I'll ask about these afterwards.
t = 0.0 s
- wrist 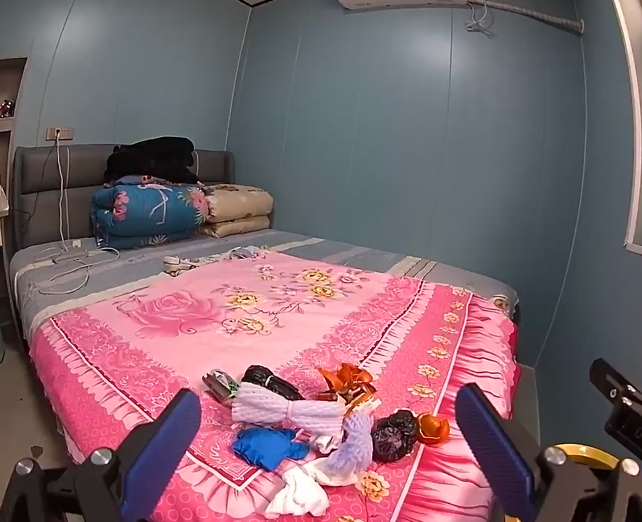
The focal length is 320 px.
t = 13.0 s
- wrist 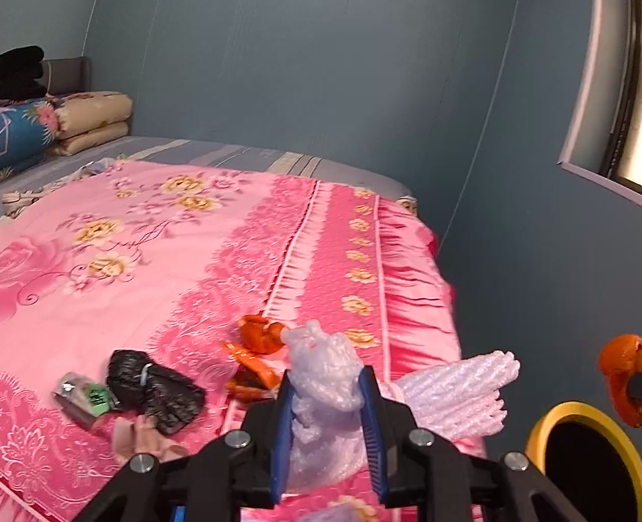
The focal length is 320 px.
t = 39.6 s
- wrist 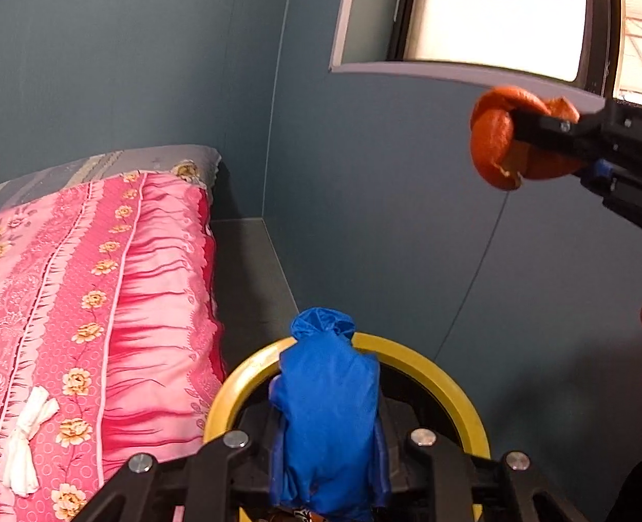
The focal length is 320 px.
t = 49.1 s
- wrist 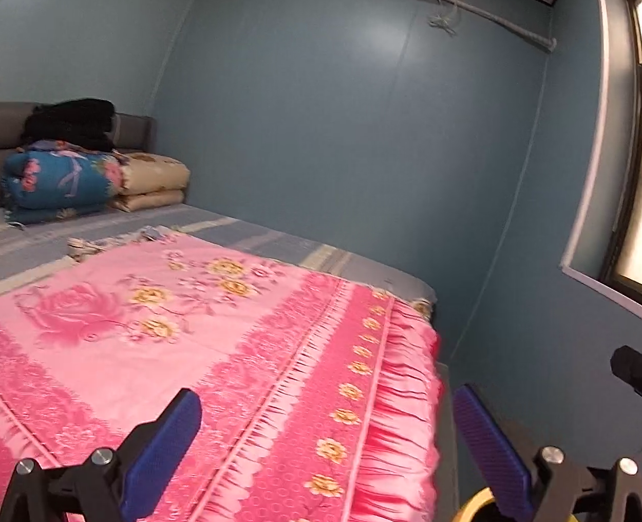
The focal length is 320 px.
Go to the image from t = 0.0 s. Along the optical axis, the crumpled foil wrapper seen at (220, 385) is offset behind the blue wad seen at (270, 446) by 0.109 m.
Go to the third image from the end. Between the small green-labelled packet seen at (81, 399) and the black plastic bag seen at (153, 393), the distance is 0.081 m.
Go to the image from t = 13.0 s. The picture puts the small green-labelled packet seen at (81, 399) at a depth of 0.221 m.
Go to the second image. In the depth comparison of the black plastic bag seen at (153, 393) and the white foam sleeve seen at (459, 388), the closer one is the white foam sleeve.
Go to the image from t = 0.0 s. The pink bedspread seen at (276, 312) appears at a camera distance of 0.888 m.
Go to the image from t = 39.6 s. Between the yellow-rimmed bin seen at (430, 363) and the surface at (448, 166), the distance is 0.281 m.
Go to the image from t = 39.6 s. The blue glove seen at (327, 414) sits 0.082 m from the camera.
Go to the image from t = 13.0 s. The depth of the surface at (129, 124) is 1.718 m.
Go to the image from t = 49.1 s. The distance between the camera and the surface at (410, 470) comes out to 0.427 m.
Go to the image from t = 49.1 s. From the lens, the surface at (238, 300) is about 0.875 m away.
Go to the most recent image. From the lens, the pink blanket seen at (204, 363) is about 0.588 m away.
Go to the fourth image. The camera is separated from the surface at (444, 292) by 1.785 m.
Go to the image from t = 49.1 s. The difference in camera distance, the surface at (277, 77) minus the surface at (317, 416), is 1.332 m.
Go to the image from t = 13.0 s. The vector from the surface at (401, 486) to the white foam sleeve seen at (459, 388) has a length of 0.094 m.
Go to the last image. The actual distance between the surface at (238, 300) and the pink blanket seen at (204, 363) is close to 0.301 m.
